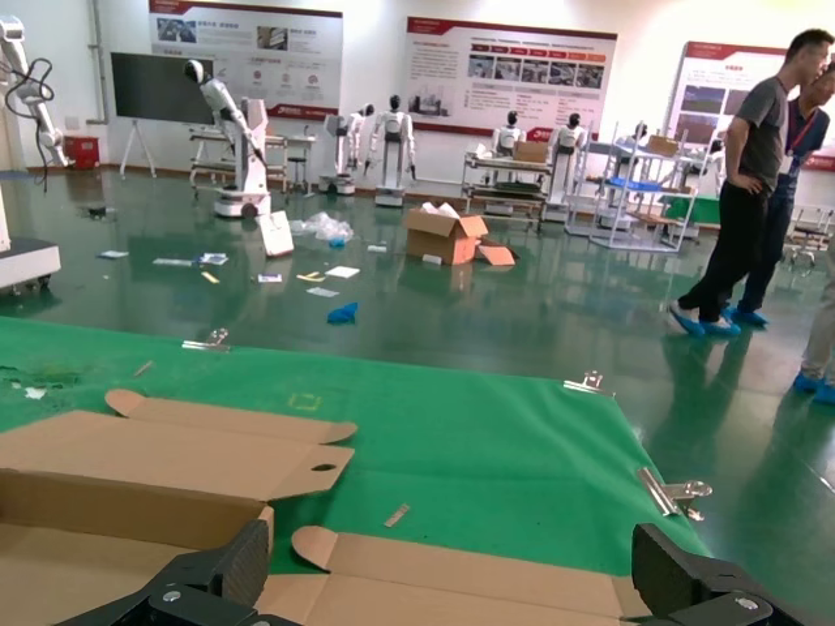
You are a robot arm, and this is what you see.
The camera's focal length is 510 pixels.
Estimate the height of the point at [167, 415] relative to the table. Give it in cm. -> approx. 0.0 centimetres
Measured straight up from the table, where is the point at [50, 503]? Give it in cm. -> approx. 2.5 centimetres
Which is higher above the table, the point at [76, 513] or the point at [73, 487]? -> the point at [73, 487]
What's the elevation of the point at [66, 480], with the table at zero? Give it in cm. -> approx. 4.8 centimetres
